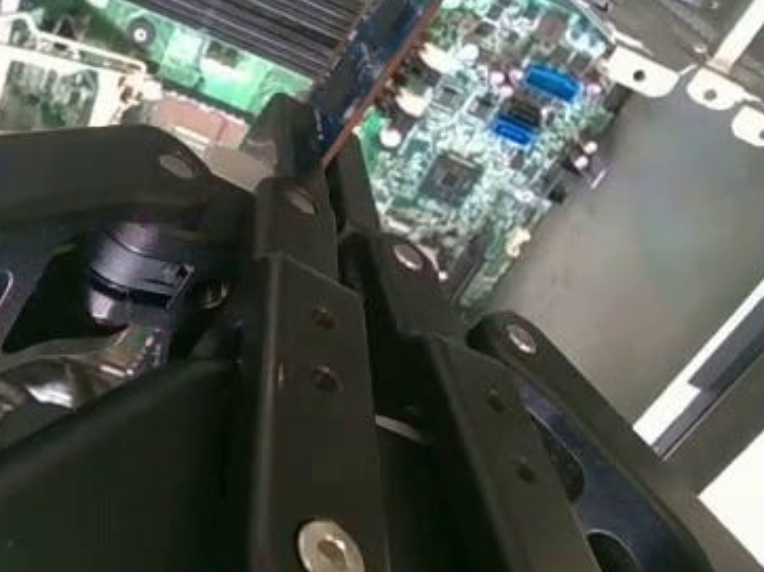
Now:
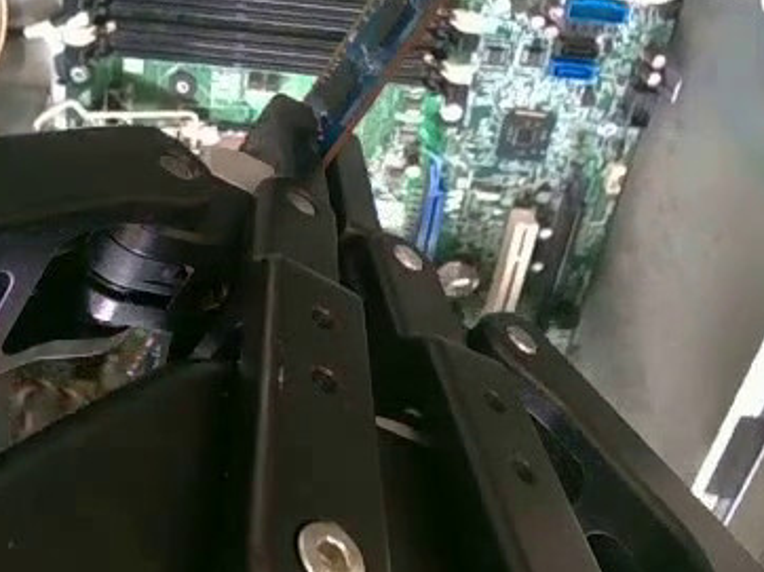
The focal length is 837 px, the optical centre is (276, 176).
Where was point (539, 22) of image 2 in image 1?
[497, 78]
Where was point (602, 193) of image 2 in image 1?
[502, 252]
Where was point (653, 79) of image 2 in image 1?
[580, 161]
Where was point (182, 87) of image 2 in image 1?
[140, 35]
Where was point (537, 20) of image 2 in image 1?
[496, 75]
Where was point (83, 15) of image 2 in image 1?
out of view
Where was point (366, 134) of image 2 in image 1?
hidden
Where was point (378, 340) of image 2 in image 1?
on the gripper
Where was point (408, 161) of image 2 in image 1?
hidden
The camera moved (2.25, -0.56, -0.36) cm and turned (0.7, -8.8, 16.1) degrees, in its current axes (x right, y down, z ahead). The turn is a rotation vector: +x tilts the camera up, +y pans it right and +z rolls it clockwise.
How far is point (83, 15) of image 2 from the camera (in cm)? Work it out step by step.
In image 1: out of view, so can't triangulate
Depth by eye ≈ 33.0 cm
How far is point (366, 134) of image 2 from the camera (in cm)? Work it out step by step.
In image 1: hidden, so can't triangulate
Depth by eye ≈ 35.8 cm
